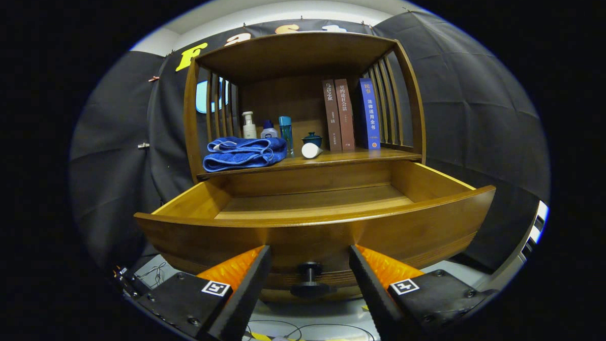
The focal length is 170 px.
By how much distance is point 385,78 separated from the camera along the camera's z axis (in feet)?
1.299

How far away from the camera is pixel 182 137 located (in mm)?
951

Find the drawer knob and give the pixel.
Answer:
[310,279]

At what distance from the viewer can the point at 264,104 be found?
633mm

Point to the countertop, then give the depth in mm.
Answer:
[348,157], 345 mm

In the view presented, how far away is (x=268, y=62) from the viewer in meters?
0.430

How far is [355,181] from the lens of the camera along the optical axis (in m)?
0.418

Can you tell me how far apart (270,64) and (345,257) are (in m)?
0.621

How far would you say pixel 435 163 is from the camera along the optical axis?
71.0 cm

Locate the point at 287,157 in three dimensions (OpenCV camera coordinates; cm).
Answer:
(-4.3, -4.2, 45.6)

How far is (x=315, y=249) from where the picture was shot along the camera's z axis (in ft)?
0.410

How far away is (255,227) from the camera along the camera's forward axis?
0.123 m

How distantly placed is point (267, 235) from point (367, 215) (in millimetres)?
82

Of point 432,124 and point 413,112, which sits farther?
point 432,124

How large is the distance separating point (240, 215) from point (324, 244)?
27.5 centimetres

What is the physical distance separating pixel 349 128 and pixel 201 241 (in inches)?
18.92

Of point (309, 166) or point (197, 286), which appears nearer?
point (197, 286)

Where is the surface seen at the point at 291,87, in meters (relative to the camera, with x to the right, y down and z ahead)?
(-0.053, -0.399, 0.611)

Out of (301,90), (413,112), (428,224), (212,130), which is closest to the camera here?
(428,224)
